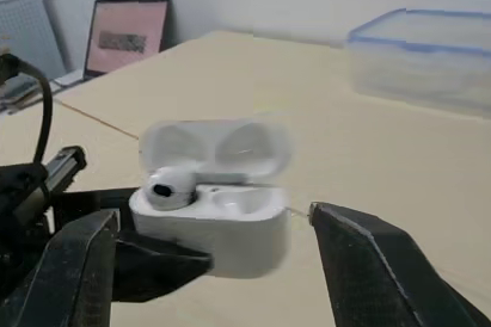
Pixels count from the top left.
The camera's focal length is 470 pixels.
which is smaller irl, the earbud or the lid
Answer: The earbud
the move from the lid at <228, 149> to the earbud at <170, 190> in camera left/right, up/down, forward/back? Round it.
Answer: 2 cm left, 1 cm down and 0 cm forward
